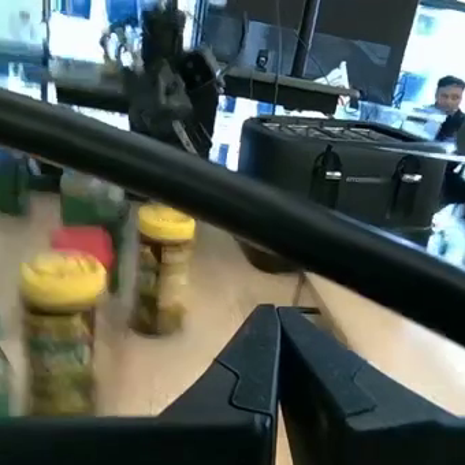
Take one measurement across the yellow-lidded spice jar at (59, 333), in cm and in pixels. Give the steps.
Real span ≈ 3.8 cm
Opposite edges: (25, 333), (93, 333)
Span in pixels = 93 - 25 = 68 px
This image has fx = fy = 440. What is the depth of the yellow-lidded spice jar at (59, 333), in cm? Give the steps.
Distance = focal length × real span / span in pixels = 440 × 3.8 / 68 = 24.6 cm
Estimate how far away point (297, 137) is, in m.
0.510
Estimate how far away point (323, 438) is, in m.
0.067
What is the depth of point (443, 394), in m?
0.305
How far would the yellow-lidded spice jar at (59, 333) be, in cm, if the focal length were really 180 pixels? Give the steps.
Distance = focal length × real span / span in pixels = 180 × 3.8 / 68 = 10.1 cm
